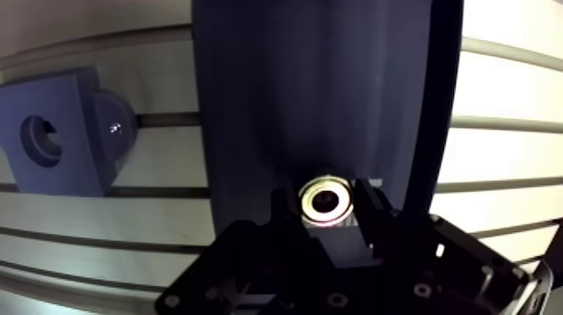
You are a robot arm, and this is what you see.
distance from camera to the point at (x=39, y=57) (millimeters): 161
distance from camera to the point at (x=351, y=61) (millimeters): 158
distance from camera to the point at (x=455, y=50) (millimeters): 133
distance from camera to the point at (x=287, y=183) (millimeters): 191
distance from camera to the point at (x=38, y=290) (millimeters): 255
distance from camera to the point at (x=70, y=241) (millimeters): 229
